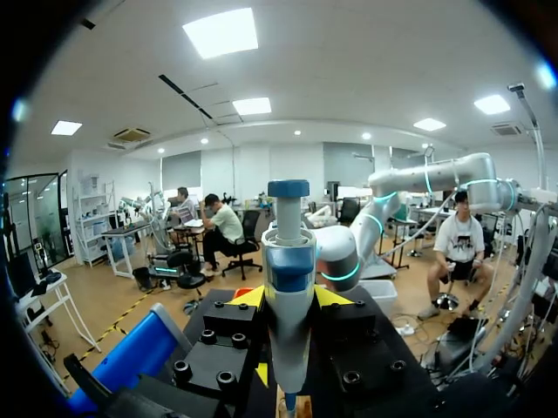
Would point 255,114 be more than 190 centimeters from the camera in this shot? Yes.
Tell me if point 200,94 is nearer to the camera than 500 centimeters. Yes.
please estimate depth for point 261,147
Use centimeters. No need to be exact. 500
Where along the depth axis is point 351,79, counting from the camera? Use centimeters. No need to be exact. 185
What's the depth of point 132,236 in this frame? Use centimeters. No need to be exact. 366
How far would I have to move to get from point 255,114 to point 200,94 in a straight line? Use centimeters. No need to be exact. 134
